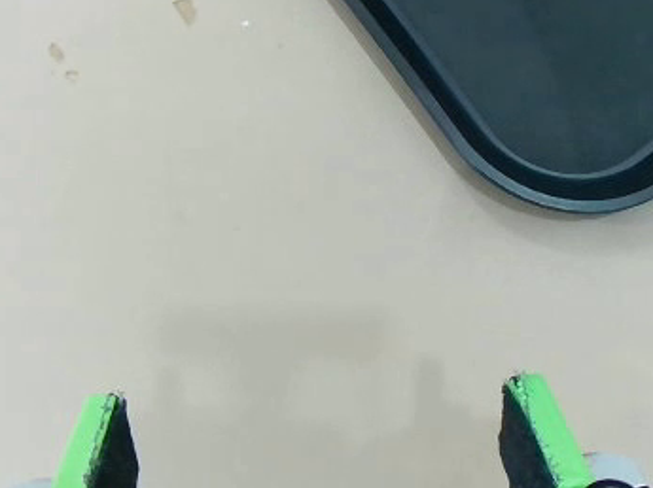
[INFO] distance the tray at (638, 12) to the spot at pixel (405, 205): 12 centimetres
[INFO] the spot at pixel (16, 59) depth value: 27 centimetres
[INFO] est. distance the spot at pixel (16, 59) to the spot at pixel (80, 203): 7 centimetres
[INFO] viewer distance to the tray at (638, 12): 24 centimetres
[INFO] depth reading for the spot at pixel (220, 471): 25 centimetres
[INFO] range to the spot at pixel (80, 203): 26 centimetres
[INFO] sensor-to-spot at pixel (152, 129) distance: 26 centimetres
[INFO] the spot at pixel (487, 80) camera distance: 24 centimetres
